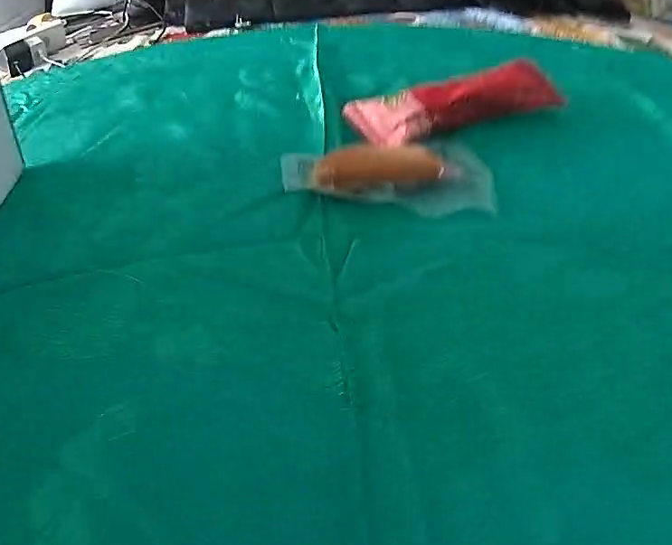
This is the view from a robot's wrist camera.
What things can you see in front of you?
I can see a red packet, a brown sausage-shaped item in a clear wrapper, a green cloth, part of a white object at the left edge, and some clutter in the background.
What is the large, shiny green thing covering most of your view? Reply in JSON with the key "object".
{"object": "cloth"}
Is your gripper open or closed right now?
Can't tell, it's not in view
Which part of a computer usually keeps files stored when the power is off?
The hard drive or SSD
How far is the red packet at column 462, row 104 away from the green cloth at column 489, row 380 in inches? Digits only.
6.8
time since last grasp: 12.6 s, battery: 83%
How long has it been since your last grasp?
It has been 12.6 seconds since my last grasp.
